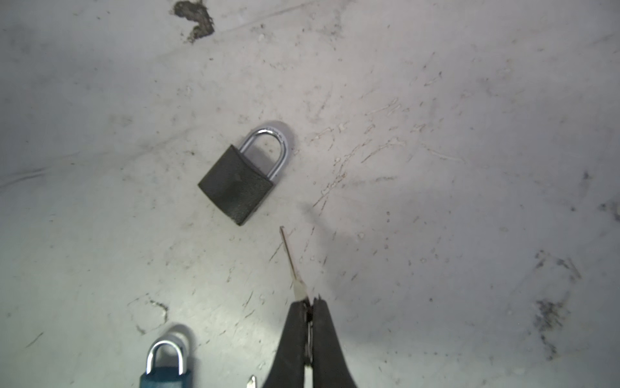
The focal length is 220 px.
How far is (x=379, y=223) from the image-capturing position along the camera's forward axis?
120 millimetres

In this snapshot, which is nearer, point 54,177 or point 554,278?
point 554,278

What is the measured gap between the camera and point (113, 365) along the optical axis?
0.408 ft

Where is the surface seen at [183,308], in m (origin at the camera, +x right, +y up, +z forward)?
(-0.070, -0.064, 0.124)

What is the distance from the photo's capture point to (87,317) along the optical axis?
0.418ft

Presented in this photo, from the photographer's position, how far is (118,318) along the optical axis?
4.97 inches

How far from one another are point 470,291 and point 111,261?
202 millimetres

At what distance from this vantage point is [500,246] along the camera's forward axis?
11.4 cm

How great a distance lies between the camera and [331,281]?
119 mm

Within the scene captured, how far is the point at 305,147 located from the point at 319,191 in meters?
0.025

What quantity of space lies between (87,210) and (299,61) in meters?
0.154

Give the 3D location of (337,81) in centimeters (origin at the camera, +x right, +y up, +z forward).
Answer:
(1.9, 5.8, 12.7)

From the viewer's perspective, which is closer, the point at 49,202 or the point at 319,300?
the point at 319,300

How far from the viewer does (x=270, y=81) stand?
0.130 meters

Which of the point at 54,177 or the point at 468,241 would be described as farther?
the point at 54,177

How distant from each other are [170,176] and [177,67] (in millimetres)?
64

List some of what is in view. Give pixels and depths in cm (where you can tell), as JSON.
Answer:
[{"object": "blue padlock", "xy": [165, 377]}, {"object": "black padlock", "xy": [236, 188], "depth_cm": 11.4}, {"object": "scratched table", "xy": [436, 168], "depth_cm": 12.0}, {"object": "thin key", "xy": [299, 288], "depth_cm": 11.7}]

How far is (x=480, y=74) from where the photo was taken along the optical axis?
12.2cm
